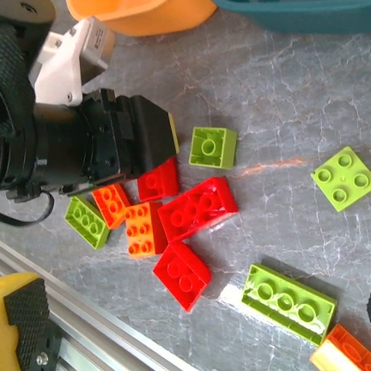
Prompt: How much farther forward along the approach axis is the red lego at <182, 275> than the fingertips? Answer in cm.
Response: 13.8 centimeters

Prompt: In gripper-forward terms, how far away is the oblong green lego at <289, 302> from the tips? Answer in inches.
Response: 4.1 inches

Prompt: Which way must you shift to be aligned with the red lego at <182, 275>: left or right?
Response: left

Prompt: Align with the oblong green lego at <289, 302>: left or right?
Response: right

